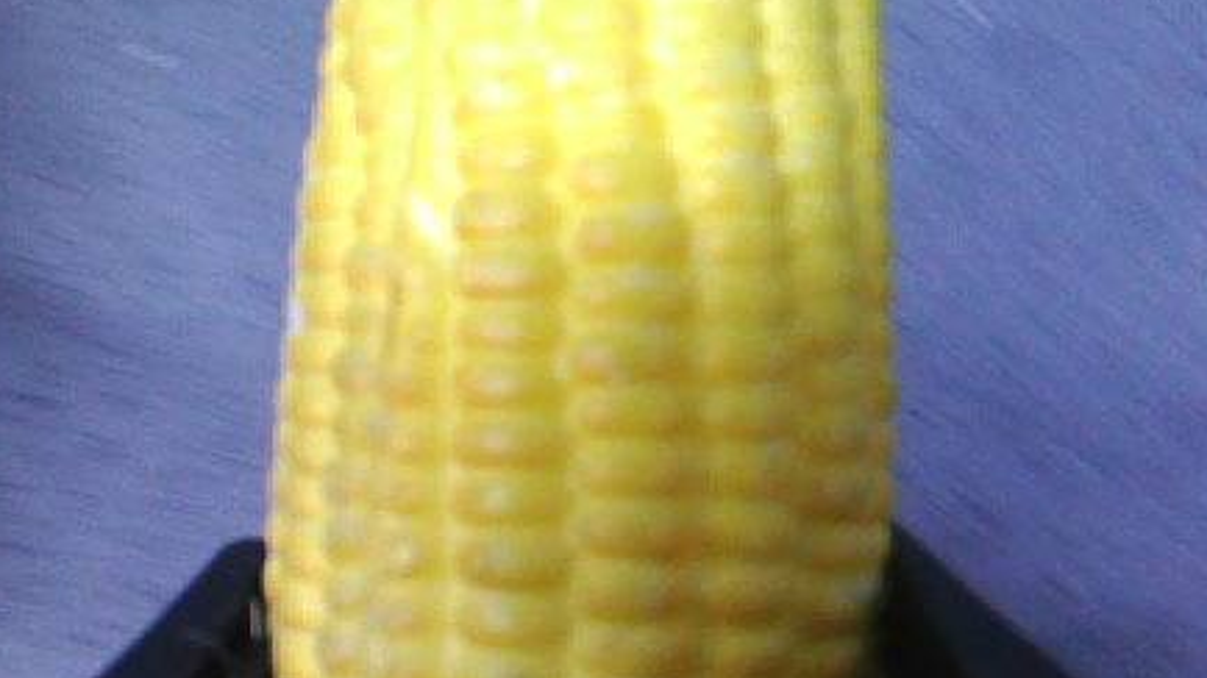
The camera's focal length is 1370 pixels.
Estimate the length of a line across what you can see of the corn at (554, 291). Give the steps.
Physical size ≈ 4.0 cm
Endpoints: (293, 291), (888, 291)
Size in the image = 888 - 293 = 595 px
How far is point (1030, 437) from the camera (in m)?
0.313
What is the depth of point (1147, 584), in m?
0.303
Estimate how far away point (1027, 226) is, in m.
0.330
